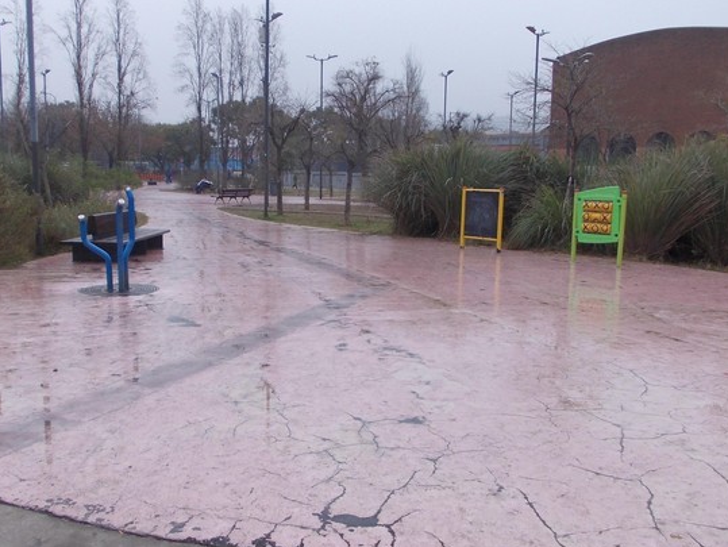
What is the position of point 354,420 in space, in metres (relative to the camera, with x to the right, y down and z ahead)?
(-0.06, 0.94, 4.58)

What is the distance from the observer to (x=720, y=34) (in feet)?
162

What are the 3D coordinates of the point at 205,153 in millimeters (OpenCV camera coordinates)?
(-15117, -11483, 68823)

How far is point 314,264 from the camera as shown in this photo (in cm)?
1295

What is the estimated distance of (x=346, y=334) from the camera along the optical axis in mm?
7097

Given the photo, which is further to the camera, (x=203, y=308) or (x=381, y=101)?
(x=381, y=101)

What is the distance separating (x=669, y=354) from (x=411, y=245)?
33.8 ft

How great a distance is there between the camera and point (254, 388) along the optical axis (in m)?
5.24

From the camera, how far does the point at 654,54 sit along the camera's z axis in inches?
2008

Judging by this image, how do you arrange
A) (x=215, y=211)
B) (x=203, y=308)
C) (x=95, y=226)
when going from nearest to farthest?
(x=203, y=308) < (x=95, y=226) < (x=215, y=211)

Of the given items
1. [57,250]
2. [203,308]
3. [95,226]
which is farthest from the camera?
[57,250]

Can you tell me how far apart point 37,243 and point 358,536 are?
12429mm

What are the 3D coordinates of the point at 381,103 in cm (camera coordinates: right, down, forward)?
(82, -821, 3530)

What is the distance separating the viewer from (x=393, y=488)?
361 cm

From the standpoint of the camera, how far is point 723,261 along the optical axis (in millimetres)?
13448

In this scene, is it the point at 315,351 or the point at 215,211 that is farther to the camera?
the point at 215,211

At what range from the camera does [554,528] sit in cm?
323

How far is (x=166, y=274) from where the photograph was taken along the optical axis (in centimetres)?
1115

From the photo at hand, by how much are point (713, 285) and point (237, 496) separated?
939 centimetres

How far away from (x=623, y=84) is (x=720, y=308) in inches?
1828

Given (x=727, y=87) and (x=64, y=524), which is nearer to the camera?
(x=64, y=524)

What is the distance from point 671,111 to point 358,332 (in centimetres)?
4981

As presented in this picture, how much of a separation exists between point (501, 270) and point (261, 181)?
46.9 m
